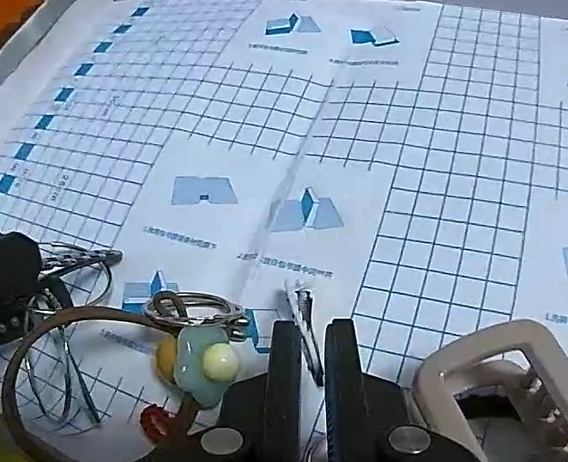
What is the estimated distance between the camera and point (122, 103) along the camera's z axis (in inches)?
9.35

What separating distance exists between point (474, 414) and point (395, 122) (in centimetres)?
11.4

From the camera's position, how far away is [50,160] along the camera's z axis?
0.742 ft

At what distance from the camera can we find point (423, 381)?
4.59 inches

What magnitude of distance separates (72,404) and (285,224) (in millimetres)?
94

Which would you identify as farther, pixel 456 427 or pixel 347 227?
pixel 347 227

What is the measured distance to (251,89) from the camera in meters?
0.223

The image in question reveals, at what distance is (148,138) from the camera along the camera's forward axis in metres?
0.219

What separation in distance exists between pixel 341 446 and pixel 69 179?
181 mm

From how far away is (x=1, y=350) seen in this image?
164 mm

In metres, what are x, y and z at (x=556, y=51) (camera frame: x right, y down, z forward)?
(0.119, -0.077, 0.199)

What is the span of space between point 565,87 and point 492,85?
32mm

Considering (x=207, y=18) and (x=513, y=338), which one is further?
(x=207, y=18)

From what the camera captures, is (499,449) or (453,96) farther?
(453,96)

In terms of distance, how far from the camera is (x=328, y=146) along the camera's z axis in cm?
19.6

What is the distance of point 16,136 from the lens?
24.3 cm

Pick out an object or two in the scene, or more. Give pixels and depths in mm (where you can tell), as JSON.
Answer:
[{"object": "grid sheet", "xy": [471, 155], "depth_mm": 179}, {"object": "ring", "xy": [201, 357]}]

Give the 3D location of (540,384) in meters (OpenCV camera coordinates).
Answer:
(0.060, 0.037, 0.110)
